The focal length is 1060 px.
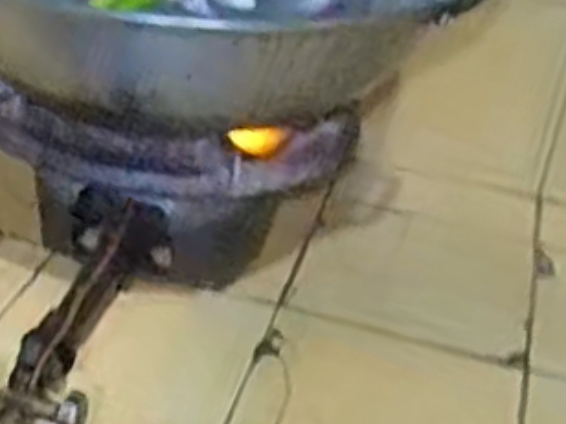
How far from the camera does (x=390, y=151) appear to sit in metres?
1.066

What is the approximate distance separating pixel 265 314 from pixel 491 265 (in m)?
0.224

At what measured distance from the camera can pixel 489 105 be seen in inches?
41.05

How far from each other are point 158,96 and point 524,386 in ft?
1.171

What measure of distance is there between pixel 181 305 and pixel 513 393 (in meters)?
0.269

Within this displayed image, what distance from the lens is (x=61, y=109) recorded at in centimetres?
76.3

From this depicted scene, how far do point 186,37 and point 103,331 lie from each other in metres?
0.243

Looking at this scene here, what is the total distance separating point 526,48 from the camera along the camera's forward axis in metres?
1.017

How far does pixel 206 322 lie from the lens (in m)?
0.859

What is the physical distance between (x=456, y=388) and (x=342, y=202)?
0.874 ft

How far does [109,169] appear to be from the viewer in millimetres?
768

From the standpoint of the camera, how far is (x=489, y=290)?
93.9 centimetres

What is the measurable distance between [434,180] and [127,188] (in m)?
0.420

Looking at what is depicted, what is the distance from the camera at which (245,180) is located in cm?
75.7

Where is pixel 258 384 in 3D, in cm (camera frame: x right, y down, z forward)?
(-1.9, 12.8, 78.9)

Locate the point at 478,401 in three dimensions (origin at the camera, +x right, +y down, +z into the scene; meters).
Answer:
(0.146, 0.142, 0.812)

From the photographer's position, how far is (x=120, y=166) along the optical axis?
0.766m

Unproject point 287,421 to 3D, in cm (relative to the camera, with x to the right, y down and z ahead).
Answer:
(0.2, 14.9, 75.9)
